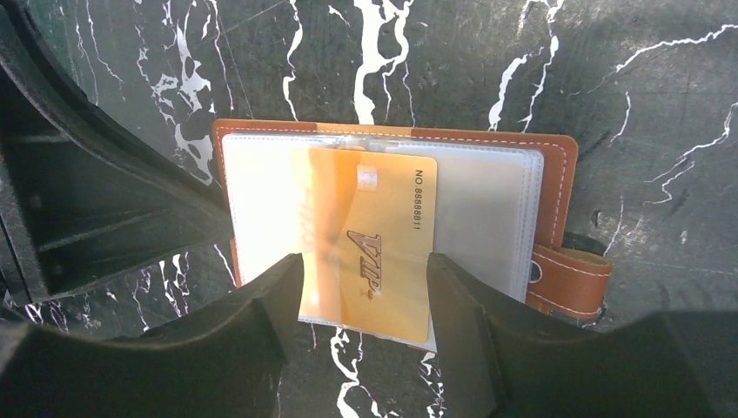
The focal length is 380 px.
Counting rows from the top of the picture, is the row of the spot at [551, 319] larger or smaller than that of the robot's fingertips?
Larger

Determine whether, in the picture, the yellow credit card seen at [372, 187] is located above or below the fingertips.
Above

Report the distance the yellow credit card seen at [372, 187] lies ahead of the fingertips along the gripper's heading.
0.9 inches

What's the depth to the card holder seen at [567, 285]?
5.1 inches

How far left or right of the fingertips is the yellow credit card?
Right: 0.4 inches

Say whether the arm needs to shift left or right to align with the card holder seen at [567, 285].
Right

